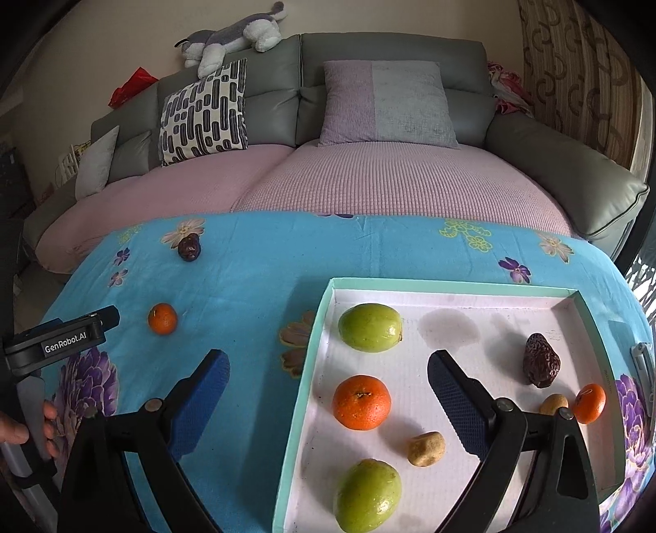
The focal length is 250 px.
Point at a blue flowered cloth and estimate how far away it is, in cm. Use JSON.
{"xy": [247, 298], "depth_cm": 26.2}
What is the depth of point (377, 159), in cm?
50.8
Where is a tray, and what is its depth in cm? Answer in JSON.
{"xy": [484, 322], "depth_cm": 20.7}
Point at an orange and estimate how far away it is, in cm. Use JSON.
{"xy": [361, 400], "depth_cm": 14.4}
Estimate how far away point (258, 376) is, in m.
0.197
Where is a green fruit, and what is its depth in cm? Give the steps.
Location: (372, 328)
Endpoints: (338, 327), (402, 327)
Size in pixels = 402 - 338 = 64 px
Physical size ≈ 4.9 cm
Depth = focal length * physical size / size in pixels = 250 * 4.9 / 64 = 19.1 cm
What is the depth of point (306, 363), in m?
0.171
